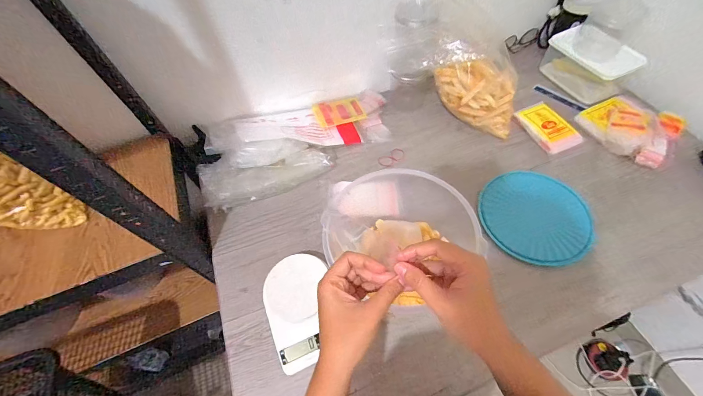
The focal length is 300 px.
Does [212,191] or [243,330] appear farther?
[212,191]

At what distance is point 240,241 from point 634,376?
1.399 m

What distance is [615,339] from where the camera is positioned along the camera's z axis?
1103mm

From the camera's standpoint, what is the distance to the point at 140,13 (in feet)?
1.731

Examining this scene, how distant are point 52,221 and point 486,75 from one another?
910 millimetres

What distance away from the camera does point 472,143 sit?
70.9 centimetres

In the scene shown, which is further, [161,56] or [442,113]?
[442,113]

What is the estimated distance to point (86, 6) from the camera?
47.7 cm

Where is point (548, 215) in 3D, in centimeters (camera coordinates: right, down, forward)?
(38.4, 3.5, 58.0)

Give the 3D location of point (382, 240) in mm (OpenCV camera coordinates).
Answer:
(52, 73, 511)

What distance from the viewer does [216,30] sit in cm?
60.5

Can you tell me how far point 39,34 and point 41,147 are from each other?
314 mm

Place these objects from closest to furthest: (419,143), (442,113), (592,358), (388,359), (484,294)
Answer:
(484,294)
(388,359)
(419,143)
(442,113)
(592,358)

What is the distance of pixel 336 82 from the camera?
80.0cm

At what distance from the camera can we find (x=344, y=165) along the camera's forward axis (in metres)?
0.718

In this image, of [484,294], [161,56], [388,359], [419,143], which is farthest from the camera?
[419,143]

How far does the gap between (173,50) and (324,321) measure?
2.001 ft

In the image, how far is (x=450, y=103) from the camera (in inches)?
27.67

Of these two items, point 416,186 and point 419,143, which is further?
point 419,143

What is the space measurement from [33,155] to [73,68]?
1.091 feet

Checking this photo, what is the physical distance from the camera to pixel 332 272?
28.7cm

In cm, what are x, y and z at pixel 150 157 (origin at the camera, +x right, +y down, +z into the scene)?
(-44.2, -8.8, 65.5)

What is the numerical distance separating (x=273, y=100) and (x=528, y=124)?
24.50 inches
